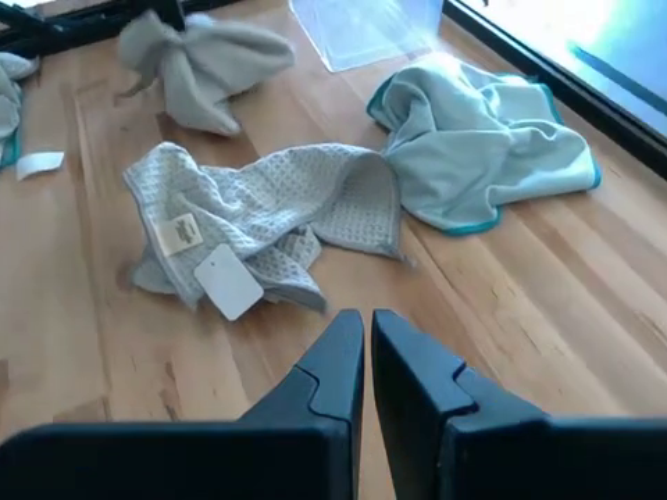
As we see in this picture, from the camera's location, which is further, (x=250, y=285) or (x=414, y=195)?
(x=414, y=195)

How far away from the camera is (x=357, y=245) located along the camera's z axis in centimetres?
38.5

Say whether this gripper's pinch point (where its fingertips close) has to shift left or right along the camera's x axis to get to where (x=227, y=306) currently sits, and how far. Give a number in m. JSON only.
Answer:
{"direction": "left", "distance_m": 0.088}

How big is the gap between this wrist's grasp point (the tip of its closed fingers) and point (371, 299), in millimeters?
248

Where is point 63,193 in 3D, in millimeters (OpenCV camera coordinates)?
(-277, -58, 454)

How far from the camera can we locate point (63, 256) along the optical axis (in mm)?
405

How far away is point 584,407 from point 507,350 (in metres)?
0.058

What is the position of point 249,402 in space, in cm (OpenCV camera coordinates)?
(-5.9, 10.6, 31.2)

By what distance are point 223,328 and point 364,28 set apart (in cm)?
39.8

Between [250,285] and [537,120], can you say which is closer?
[250,285]

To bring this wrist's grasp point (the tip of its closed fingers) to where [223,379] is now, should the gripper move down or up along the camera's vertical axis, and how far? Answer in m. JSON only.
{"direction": "down", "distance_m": 0.075}

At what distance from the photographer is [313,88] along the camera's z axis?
534mm

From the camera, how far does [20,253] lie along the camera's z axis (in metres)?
0.411

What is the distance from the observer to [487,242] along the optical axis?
0.380 metres

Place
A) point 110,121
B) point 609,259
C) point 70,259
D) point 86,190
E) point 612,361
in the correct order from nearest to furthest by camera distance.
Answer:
point 612,361 < point 609,259 < point 70,259 < point 86,190 < point 110,121

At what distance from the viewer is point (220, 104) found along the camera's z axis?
515 mm

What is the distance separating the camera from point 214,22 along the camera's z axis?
1.594 ft

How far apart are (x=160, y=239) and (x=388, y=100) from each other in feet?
0.835

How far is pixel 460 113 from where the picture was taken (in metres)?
0.385

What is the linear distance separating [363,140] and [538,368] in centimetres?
27.6

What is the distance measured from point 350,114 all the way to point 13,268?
14.34 inches

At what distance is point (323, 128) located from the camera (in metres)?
0.488

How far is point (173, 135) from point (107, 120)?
0.308 feet

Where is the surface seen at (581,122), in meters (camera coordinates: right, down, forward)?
(0.255, -0.131, 0.462)

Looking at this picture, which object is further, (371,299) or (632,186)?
(632,186)

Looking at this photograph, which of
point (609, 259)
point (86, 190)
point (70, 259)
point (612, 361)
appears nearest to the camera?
point (612, 361)

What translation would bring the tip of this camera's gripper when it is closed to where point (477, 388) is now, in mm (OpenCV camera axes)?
(12, 2, -42)
